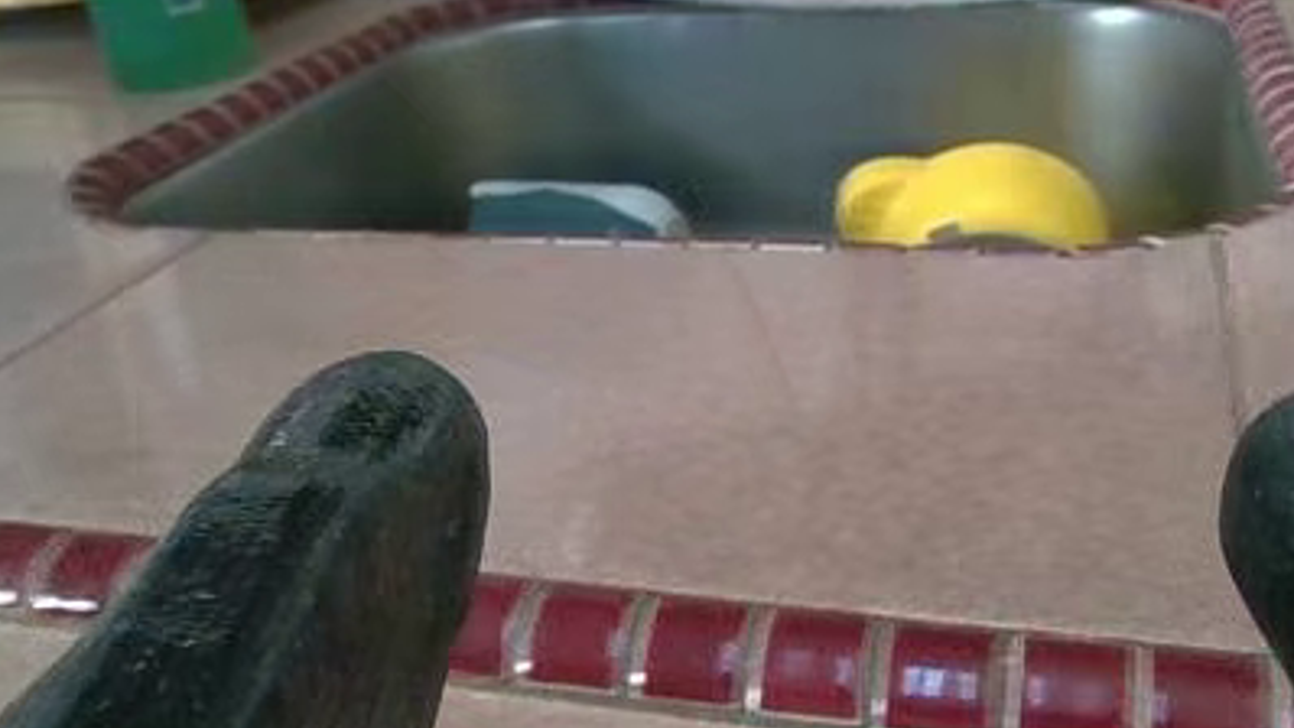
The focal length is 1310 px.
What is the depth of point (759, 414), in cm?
26.6
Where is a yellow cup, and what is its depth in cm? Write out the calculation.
Pixel: (973, 190)
Endpoints: (837, 192), (1097, 197)
Size in pixels = sqrt((1097 - 837)^2 + (197 - 192)^2) = 260 px
Physical size ≈ 11.1 cm
Depth = focal length * physical size / size in pixels = 1310 * 11.1 / 260 = 55.9 cm
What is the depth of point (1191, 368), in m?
0.268
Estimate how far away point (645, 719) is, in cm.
20.3
